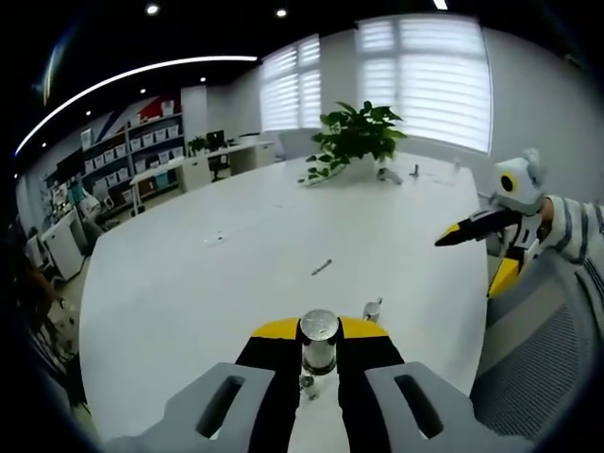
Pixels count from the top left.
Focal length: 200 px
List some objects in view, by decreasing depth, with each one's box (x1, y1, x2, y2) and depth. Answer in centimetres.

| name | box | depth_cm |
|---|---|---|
| white storage bin | [159, 151, 170, 164] | 339.0 |
| white storage bin | [167, 125, 179, 138] | 333.9 |
| white storage bin | [154, 128, 167, 142] | 315.6 |
| white storage bin | [161, 100, 175, 116] | 297.4 |
| white window blind | [260, 36, 321, 131] | 294.9 |
| green potted plant | [298, 101, 406, 183] | 68.4 |
| white desk | [80, 155, 488, 452] | 30.8 |

